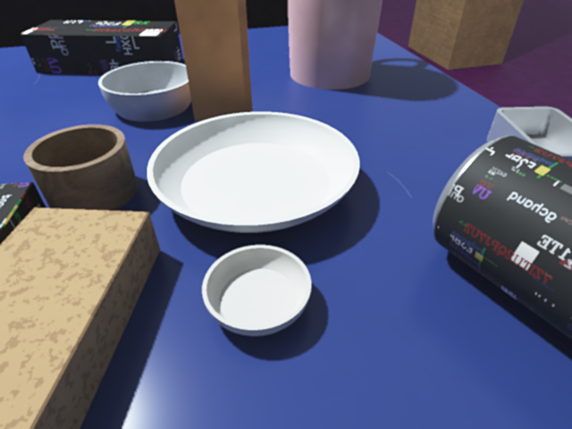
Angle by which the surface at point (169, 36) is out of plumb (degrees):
1
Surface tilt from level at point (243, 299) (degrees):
0
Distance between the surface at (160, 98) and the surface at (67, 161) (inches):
3.9
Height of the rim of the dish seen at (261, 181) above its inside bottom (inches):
0.7
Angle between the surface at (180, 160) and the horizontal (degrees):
44
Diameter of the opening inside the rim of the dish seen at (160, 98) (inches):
3.1
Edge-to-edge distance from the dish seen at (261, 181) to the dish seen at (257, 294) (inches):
0.3
